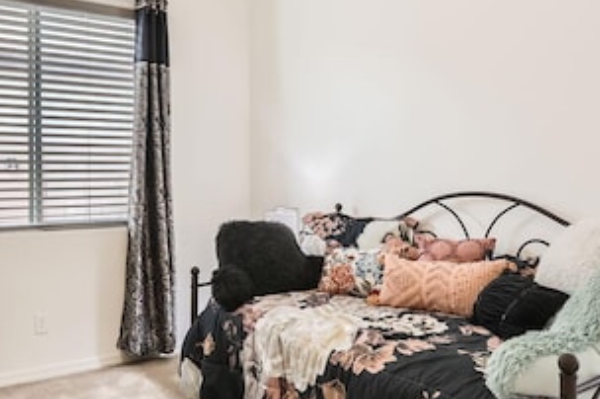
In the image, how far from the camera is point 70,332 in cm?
350

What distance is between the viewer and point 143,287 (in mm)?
3635

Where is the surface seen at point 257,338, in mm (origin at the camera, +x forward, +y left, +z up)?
(2441, 176, -566)

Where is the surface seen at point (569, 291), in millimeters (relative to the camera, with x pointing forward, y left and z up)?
(2145, -930, -320)

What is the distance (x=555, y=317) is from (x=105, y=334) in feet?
8.66

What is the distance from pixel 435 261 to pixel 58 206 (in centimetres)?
219

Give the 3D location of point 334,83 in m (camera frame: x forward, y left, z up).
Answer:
(3.64, -0.20, 0.69)

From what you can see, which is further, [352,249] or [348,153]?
[348,153]

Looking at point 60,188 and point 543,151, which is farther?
point 60,188

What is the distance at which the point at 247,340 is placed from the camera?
2.49 meters

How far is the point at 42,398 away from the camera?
10.1ft

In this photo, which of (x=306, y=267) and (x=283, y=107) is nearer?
(x=306, y=267)

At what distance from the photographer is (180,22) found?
392 cm

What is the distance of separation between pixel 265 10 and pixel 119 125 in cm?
129

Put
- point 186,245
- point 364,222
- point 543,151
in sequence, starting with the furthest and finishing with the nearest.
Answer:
point 186,245 → point 364,222 → point 543,151

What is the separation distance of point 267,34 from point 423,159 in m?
1.60

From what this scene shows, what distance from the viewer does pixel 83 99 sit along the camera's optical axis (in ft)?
11.7

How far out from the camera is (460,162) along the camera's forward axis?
9.73ft

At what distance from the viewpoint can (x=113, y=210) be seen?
12.2 feet

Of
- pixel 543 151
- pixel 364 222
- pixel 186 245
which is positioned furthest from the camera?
pixel 186 245

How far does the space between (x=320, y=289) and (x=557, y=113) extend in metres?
1.32

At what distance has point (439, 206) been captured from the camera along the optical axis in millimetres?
3081

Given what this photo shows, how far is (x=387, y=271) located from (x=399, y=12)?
141cm
